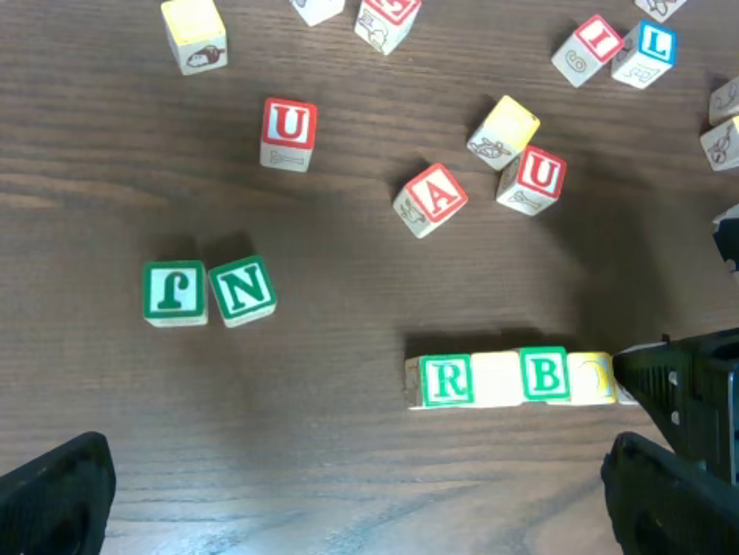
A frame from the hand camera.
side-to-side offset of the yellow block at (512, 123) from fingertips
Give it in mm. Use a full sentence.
To line the gripper up with the yellow block at (512, 123), it needs to move 100 mm right.
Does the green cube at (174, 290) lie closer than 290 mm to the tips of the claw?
yep
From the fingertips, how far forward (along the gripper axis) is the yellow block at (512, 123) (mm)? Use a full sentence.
The approach-axis offset between the TCP and the yellow block at (512, 123) is 263 mm.
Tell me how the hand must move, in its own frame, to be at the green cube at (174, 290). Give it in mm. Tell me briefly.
You'd move 92 mm left, 47 mm down and 162 mm forward.
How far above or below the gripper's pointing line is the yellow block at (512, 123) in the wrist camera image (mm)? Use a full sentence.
In the tool frame, the up-or-down offset from the tool line to the yellow block at (512, 123) is 21 mm up.
